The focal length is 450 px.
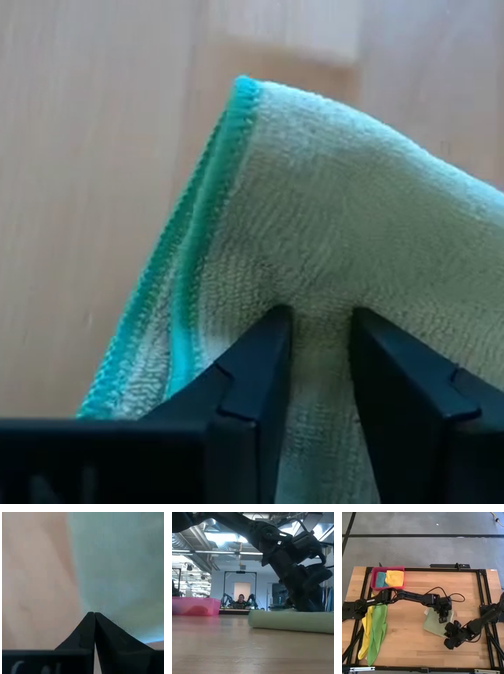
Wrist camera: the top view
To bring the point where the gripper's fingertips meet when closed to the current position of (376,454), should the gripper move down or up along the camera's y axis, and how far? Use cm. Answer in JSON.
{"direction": "down", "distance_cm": 1.9}

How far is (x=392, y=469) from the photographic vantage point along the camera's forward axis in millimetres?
77

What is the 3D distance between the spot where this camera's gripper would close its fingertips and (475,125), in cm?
7.3

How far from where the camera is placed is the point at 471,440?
5.3 cm

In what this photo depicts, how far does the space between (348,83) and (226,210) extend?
0.162 feet

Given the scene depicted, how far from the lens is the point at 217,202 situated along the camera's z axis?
10.0cm

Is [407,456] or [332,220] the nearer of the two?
[407,456]

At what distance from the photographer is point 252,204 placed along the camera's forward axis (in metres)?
0.100

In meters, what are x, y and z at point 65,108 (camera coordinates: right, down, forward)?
(-0.042, -0.032, 0.104)

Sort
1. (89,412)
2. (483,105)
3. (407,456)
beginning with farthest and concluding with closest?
(483,105)
(89,412)
(407,456)

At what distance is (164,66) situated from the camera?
110 millimetres

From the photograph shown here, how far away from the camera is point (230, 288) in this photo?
100 mm

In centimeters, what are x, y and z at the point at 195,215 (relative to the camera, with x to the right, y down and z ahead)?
(-1.2, -0.8, 10.0)

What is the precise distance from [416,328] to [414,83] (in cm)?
6.6

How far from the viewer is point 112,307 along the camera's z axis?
9.8cm

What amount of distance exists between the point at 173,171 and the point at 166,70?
2.5 centimetres

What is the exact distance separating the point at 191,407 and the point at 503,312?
83mm

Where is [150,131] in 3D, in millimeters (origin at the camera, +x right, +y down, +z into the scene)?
(-23, -28, 106)

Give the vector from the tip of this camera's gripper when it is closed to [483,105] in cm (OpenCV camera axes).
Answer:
(4.9, -6.1, 1.4)

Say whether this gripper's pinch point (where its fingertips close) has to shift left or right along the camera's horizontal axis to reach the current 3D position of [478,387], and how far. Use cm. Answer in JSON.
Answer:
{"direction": "right", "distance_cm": 1.8}

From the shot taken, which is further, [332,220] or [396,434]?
[332,220]

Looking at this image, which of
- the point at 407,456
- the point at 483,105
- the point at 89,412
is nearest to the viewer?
the point at 407,456

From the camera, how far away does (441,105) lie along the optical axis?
0.396ft

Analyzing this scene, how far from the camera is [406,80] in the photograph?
0.394ft

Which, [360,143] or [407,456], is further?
[360,143]

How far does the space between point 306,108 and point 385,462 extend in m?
0.074

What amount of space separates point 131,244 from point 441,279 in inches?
2.84
